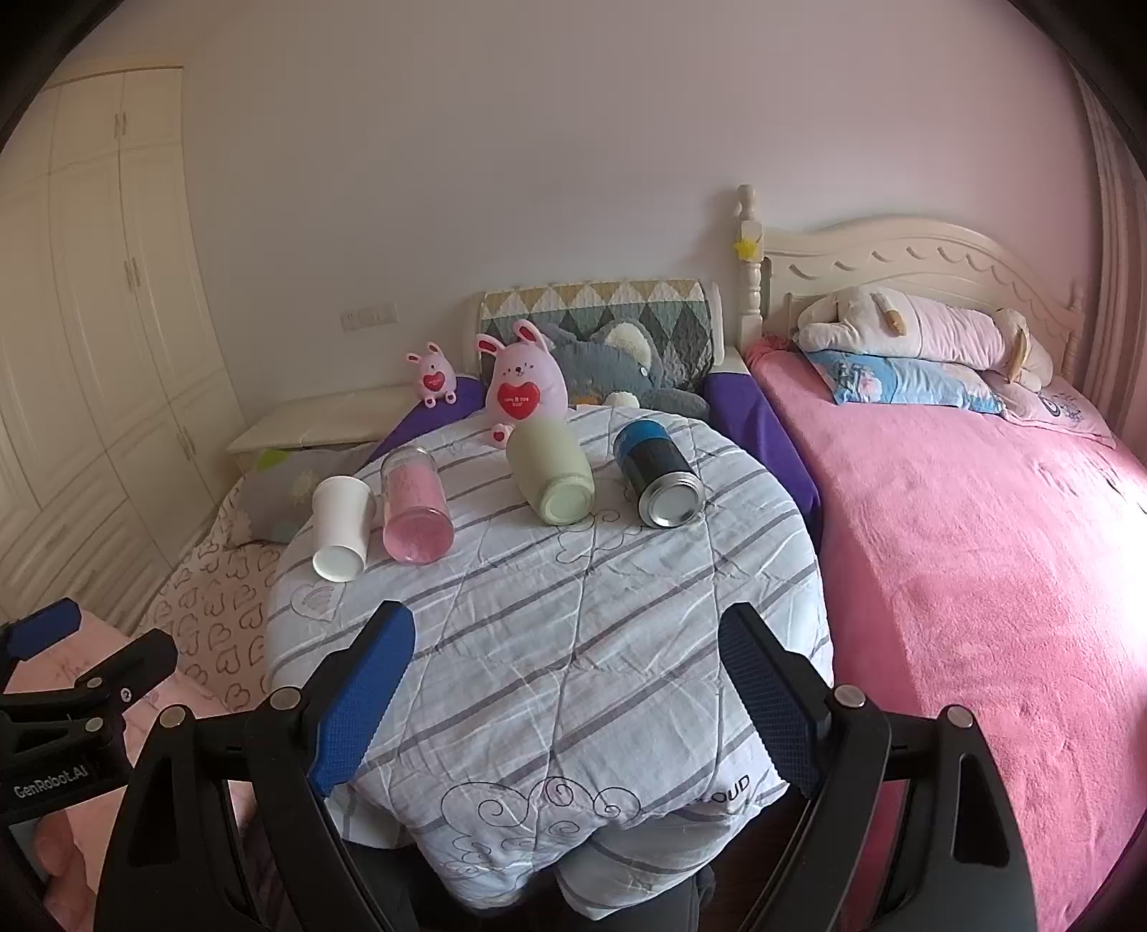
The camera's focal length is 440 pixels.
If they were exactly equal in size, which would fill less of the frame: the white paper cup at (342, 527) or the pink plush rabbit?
The pink plush rabbit.
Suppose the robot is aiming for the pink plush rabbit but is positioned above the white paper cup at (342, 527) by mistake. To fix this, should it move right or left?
Right.
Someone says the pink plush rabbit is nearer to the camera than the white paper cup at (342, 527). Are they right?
No.
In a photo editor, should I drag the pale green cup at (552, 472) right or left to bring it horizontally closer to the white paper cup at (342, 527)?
Left.
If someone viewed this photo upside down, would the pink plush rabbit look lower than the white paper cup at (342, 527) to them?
Yes.
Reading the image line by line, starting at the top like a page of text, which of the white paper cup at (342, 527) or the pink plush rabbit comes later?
The white paper cup.
